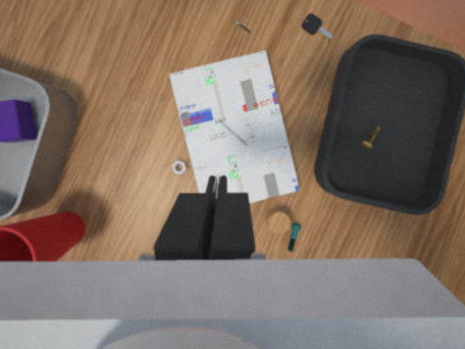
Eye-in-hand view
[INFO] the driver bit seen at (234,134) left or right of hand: Right
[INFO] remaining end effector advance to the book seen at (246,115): 17.7 centimeters
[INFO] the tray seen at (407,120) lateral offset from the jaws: Right: 24.9 centimeters
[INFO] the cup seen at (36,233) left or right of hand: Left
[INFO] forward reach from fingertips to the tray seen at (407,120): 19.7 centimeters
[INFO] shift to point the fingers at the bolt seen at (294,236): Right: 9.2 centimeters, down: 13.5 centimeters
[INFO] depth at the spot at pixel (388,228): 34.8 centimeters
